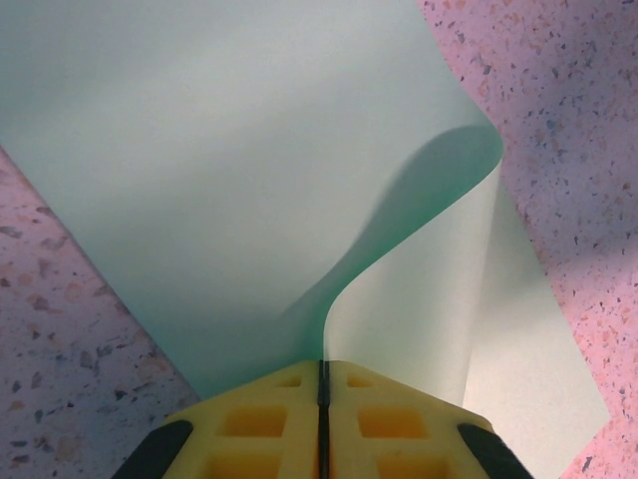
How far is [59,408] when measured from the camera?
7.6cm

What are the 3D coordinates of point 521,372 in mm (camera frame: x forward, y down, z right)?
(117, 41, 62)

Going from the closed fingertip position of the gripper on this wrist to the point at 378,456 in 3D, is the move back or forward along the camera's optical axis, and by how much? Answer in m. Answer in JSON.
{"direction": "back", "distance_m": 0.037}

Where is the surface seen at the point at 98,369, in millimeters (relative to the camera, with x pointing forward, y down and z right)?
(79, 27, -45)

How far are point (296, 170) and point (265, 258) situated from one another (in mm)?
22

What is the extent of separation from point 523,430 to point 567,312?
0.129 ft

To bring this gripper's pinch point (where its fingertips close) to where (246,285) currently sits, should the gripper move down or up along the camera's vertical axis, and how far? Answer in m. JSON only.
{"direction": "up", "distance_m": 0.024}

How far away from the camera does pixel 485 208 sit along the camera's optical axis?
108 millimetres

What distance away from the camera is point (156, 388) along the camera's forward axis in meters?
0.082

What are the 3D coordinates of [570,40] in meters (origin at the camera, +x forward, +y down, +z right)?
(0.120, -0.062, 0.078)

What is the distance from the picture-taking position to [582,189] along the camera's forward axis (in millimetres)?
123

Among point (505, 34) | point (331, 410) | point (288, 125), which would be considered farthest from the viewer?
point (505, 34)

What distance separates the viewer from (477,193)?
0.348 feet

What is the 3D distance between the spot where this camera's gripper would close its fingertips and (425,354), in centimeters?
2.8

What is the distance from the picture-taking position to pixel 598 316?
0.128 m

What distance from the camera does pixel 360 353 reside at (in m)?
0.096

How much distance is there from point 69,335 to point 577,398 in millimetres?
147

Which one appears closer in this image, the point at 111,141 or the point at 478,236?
the point at 111,141

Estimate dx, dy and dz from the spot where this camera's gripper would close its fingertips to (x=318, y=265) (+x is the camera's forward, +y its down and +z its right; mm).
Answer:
(0, -28, -1)

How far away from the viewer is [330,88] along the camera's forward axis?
9.3 cm

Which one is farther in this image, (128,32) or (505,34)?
(505,34)

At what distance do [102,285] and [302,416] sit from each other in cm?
4.8

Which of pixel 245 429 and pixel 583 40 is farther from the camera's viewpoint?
pixel 583 40

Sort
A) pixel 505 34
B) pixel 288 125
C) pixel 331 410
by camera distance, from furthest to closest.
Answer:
pixel 505 34, pixel 288 125, pixel 331 410

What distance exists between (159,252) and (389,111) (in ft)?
0.213

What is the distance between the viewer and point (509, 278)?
114 millimetres

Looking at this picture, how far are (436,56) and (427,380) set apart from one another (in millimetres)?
86
